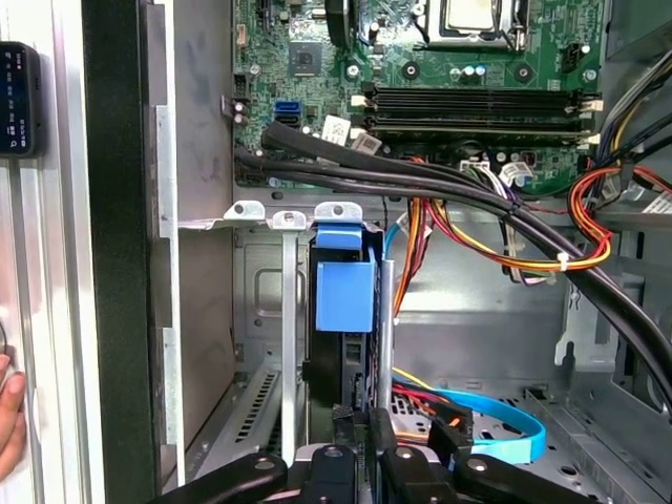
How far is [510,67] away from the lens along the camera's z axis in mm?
274

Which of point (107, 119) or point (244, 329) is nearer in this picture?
point (107, 119)

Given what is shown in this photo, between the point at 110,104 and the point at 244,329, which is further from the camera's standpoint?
the point at 244,329

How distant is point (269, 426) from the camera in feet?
0.735

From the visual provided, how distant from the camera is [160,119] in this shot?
13.8 cm

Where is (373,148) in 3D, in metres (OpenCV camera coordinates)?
(0.020, -0.060, 0.228)

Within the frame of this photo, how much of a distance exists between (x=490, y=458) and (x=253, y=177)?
23.4 centimetres

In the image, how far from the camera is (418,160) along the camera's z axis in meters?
0.255

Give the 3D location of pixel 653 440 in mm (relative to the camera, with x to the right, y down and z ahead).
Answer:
(170, 98, 220)

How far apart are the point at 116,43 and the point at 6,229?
267mm

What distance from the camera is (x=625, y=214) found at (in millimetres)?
236

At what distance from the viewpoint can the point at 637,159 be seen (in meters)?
0.284

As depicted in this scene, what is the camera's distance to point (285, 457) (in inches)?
6.45

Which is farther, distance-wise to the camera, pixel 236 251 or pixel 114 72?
pixel 236 251

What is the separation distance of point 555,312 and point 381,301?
0.683ft

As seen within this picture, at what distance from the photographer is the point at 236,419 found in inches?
9.13

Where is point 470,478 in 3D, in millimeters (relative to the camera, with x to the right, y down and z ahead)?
(32, 52, 97)

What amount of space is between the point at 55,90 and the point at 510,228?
33.1 centimetres

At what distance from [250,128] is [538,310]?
24.7 centimetres

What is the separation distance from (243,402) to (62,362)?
0.590 feet

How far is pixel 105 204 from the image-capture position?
0.135m
